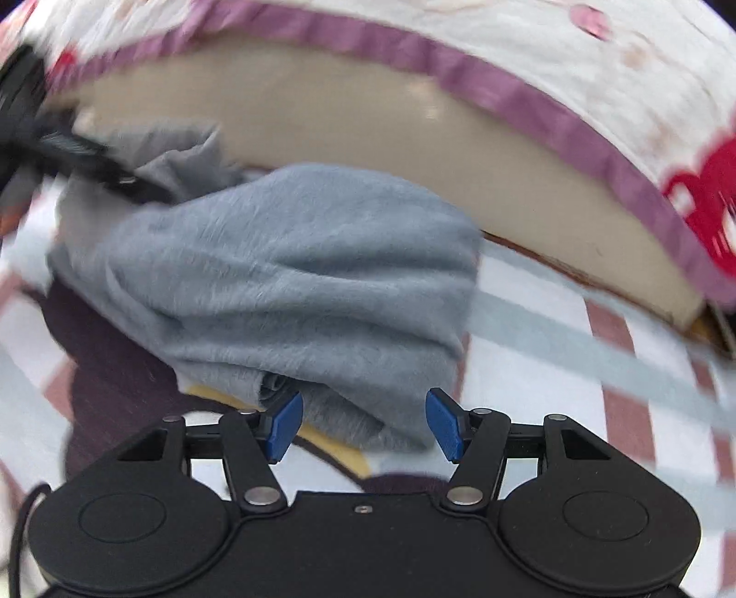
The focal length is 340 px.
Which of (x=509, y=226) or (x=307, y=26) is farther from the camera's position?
(x=509, y=226)

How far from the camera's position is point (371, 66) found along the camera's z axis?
0.296 m

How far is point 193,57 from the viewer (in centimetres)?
29.9

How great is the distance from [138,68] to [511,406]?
0.604m

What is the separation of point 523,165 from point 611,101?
0.480ft

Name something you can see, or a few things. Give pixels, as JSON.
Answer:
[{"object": "grey fleecy sweater", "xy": [299, 258]}, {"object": "dark purple cloth", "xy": [115, 396]}]

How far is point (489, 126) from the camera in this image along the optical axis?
1.033 feet

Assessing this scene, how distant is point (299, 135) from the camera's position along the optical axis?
0.366 metres

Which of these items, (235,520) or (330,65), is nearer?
(235,520)

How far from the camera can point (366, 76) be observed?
0.305m

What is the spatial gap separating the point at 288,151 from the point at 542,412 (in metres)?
0.392

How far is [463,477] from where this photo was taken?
0.059m

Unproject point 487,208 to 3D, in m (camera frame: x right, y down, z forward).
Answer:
(0.146, -0.118, 0.370)

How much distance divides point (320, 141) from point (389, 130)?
8.5 cm

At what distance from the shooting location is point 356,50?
0.933 ft

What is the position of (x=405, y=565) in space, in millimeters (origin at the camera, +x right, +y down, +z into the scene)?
(6, 38, 39)

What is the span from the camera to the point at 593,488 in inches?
1.88
